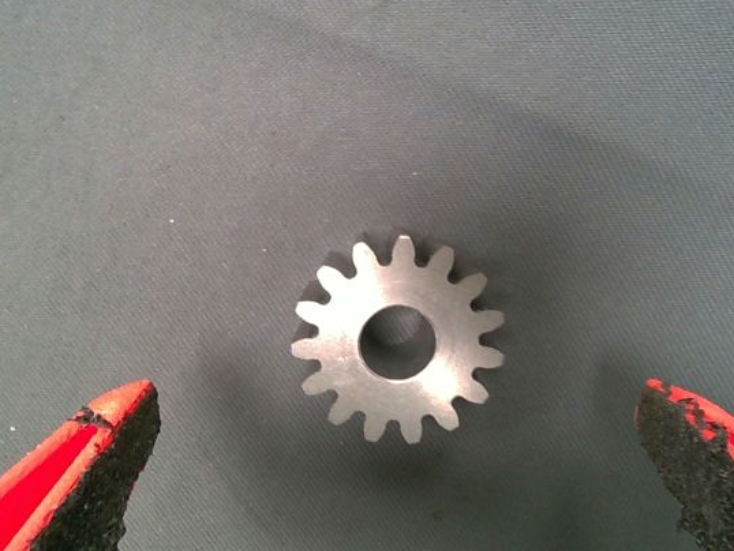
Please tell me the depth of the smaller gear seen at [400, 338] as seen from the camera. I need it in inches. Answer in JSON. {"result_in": 5.2}
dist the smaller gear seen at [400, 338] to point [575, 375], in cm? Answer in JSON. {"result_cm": 4.6}
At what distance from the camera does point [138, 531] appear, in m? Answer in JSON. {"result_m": 0.138}
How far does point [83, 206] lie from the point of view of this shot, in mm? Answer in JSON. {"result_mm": 130}
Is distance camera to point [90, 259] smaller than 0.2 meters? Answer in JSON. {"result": true}
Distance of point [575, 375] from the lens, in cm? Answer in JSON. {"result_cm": 13.6}
